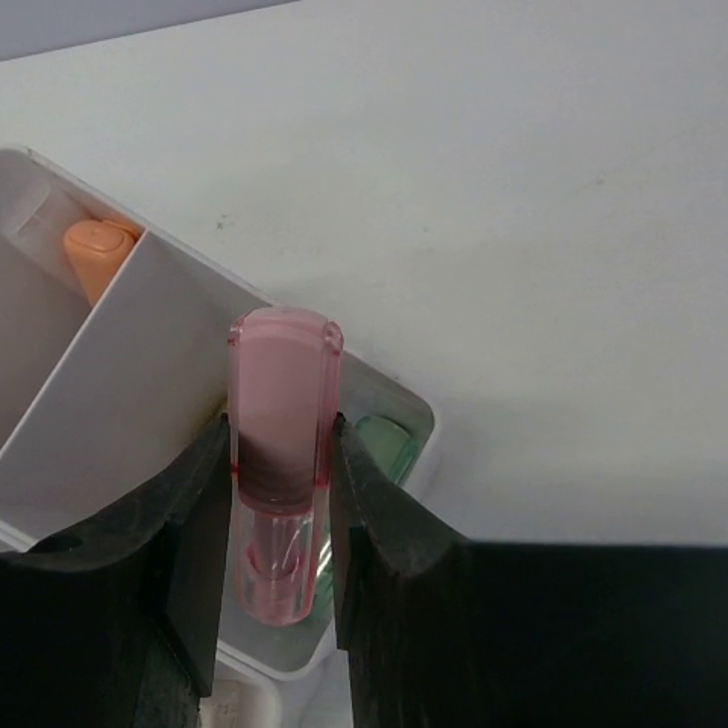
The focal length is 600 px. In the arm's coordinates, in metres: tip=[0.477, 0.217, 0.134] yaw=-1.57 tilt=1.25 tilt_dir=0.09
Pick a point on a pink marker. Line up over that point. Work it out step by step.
Pink marker: pixel (285, 349)
Going straight down, the gripper lands at: (281, 436)
Gap right in the image: about 0.008 m
Gap up in the image: about 0.014 m
Image right, in the arm's axes = (cos(yaw), sin(yaw)) = (cos(-1.57), sin(-1.57)) = (0.001, -1.000)
Image up, in the arm's axes = (-sin(yaw), cos(yaw)) = (1.000, 0.001)
Move = gap right * image right + gap up * image up = 0.008 * (0.001, -1.000) + 0.014 * (1.000, 0.001) = (0.014, -0.008) m
Goal = tip + move = (0.477, 0.217) + (0.014, -0.008) = (0.491, 0.209) m
Distance to move = sqrt(0.014^2 + (-0.008)^2) = 0.016 m
Lined up before the move (within 0.02 m)? 0.016 < 0.02, so yes
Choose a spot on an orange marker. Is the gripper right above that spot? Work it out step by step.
Orange marker: pixel (97, 246)
Going straight down, the gripper lands at: (281, 436)
Gap right in the image: about -0.057 m
Gap up in the image: about 0.060 m
Image right, in the arm's axes = (cos(yaw), sin(yaw)) = (cos(-1.57), sin(-1.57)) = (0.001, -1.000)
Image up, in the arm's axes = (-sin(yaw), cos(yaw)) = (1.000, 0.001)
Move = gap right * image right + gap up * image up = -0.057 * (0.001, -1.000) + 0.060 * (1.000, 0.001) = (0.060, 0.057) m
Goal = tip + move = (0.477, 0.217) + (0.060, 0.057) = (0.537, 0.274) m
Distance to move = sqrt(0.060^2 + 0.057^2) = 0.083 m
Lined up (within 0.02 m)? 0.083 >= 0.02, so no
